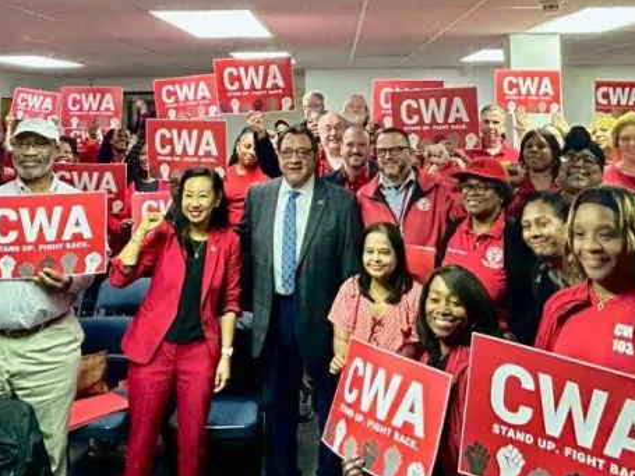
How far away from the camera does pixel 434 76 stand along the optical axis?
983 centimetres

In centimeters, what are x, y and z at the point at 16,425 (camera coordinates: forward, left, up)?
(210, 108, -66)

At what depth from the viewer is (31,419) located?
2117mm

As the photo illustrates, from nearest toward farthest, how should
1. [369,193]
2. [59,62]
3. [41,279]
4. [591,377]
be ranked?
[591,377], [41,279], [369,193], [59,62]

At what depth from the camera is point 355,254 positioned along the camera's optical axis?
2.60 meters

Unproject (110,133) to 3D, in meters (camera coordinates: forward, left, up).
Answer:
(5.78, 2.11, 1.08)

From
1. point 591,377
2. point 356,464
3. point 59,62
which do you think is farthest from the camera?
point 59,62

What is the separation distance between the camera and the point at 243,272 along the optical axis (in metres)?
2.92

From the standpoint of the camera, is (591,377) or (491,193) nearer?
(591,377)

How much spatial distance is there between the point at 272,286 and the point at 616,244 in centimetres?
159

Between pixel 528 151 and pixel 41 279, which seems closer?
pixel 41 279

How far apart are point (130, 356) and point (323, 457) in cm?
99

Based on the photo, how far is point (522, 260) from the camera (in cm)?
242

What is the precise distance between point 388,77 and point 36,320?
345 inches

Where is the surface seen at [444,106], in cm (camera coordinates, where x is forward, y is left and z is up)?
(384, -89, 92)

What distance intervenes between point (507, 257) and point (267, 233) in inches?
43.5

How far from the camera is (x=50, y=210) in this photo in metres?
2.30

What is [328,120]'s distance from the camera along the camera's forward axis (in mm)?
4330

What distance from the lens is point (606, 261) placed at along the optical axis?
4.91 ft

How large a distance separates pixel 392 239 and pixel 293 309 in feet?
2.08

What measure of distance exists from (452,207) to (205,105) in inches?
104

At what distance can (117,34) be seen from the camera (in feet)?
20.3
